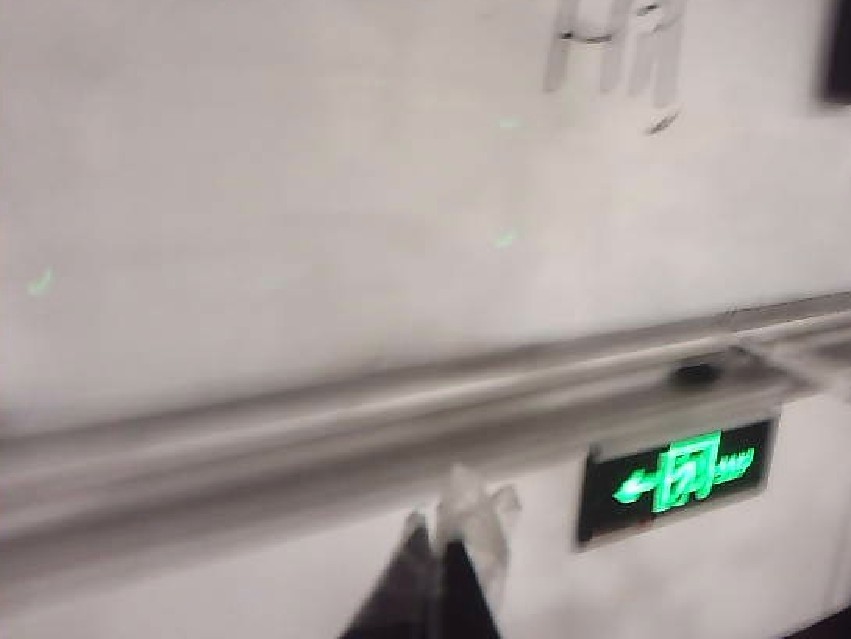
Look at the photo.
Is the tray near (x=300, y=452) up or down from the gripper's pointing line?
Down.
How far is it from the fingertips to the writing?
39 cm.
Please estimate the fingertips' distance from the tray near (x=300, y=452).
34 cm.
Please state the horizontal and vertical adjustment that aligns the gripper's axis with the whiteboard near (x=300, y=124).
Left: 9 cm, then down: 3 cm.
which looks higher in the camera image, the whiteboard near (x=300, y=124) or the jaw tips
The whiteboard near (x=300, y=124).
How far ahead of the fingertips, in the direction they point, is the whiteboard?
28 cm.
